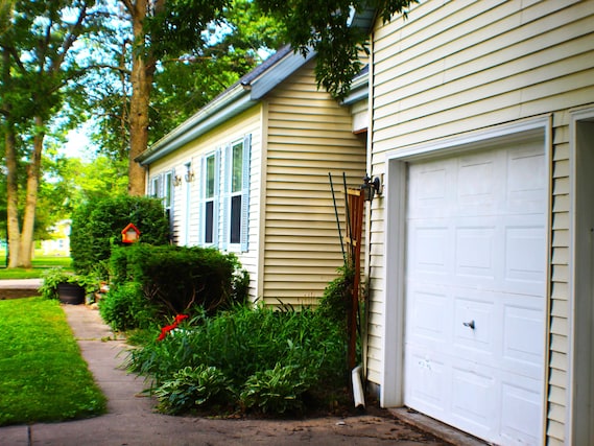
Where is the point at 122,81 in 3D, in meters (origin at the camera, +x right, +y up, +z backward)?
(-6.50, 5.26, -25.21)

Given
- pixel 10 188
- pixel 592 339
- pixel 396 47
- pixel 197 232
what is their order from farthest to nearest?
1. pixel 10 188
2. pixel 197 232
3. pixel 396 47
4. pixel 592 339

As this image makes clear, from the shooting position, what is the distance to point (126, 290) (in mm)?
11307

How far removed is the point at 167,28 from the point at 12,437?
3384 millimetres

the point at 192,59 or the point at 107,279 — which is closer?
the point at 107,279

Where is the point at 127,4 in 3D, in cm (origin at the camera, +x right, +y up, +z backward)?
(-517, 668, -2068)

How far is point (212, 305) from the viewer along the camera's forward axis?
33.1 ft

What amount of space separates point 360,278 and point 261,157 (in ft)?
11.8

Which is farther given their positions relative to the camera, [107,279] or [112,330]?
[107,279]

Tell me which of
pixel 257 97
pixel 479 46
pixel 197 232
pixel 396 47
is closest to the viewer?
pixel 479 46

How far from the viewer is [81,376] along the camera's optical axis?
23.8 feet

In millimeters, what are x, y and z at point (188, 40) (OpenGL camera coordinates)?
(-889, 1497, -5526)

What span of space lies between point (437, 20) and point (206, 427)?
12.9ft

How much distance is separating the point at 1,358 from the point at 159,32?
4.95 m

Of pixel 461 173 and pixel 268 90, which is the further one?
pixel 268 90

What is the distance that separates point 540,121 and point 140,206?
41.9 feet

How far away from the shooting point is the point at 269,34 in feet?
90.8

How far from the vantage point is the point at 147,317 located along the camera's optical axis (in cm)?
1008

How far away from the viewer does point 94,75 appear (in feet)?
91.4

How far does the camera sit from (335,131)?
10.1 m

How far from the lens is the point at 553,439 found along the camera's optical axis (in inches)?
164

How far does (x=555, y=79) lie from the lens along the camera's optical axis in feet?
14.3

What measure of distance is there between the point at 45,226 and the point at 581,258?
5261 centimetres
